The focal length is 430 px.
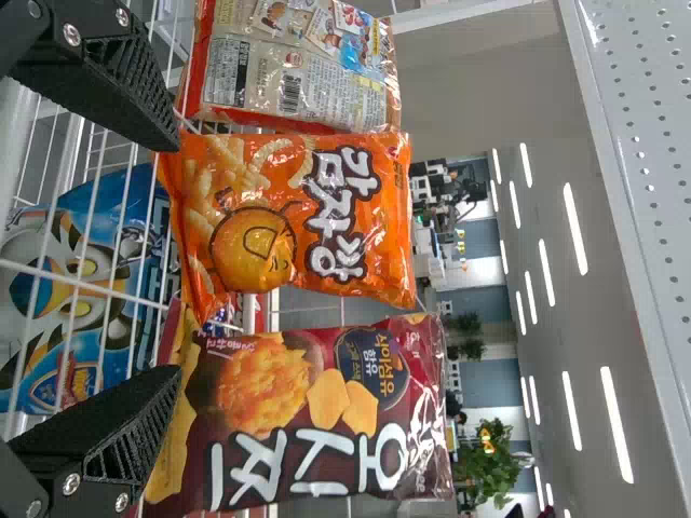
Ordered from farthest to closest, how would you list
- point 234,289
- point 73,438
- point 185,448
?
1. point 234,289
2. point 185,448
3. point 73,438

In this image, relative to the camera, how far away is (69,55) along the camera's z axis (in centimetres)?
11.0

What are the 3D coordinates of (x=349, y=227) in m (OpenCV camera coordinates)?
(-0.001, -0.025, 0.356)

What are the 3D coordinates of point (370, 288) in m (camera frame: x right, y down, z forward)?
(0.018, 0.029, 0.382)

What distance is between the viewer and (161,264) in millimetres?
400

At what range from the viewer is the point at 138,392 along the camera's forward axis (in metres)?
0.127

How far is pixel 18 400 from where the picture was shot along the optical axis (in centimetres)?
34.7

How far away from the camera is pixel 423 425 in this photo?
340 mm

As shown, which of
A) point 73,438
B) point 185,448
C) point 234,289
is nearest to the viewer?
point 73,438

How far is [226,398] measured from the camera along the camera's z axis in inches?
10.99

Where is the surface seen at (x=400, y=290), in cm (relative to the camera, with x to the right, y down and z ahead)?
(4.5, 3.1, 38.6)

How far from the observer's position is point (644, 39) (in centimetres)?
37.8

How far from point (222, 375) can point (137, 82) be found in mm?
202

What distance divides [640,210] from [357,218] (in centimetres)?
22.4

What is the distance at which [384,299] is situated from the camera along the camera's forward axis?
39.2cm

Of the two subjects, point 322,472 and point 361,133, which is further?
point 361,133

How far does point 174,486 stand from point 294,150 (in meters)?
0.257

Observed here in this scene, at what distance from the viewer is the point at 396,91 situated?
0.467 meters

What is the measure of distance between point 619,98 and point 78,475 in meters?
0.442

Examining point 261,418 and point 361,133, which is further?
point 361,133

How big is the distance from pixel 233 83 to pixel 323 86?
8.5 centimetres

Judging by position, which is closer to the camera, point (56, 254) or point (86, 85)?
point (86, 85)

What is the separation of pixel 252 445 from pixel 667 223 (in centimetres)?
34.4
